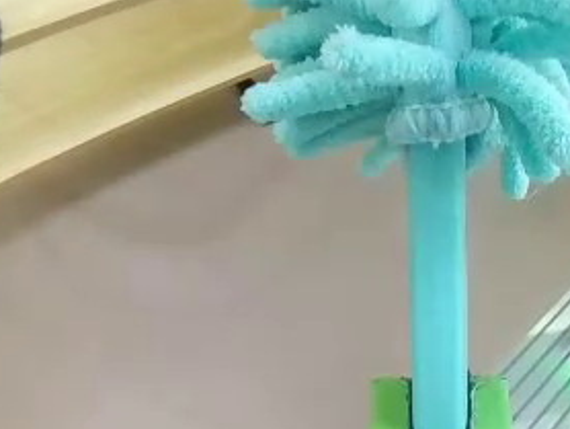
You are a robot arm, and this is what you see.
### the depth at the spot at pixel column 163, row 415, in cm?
Close to 69.7cm.

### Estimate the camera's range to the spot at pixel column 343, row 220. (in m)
0.886m from the camera.

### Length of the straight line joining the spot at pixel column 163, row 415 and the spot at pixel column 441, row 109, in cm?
63.1cm or so.

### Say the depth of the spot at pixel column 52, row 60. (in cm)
The spot at pixel column 52, row 60 sits about 63.5cm away.

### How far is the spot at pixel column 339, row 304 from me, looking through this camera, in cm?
Depth: 83.3cm.

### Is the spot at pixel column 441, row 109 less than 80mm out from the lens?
No

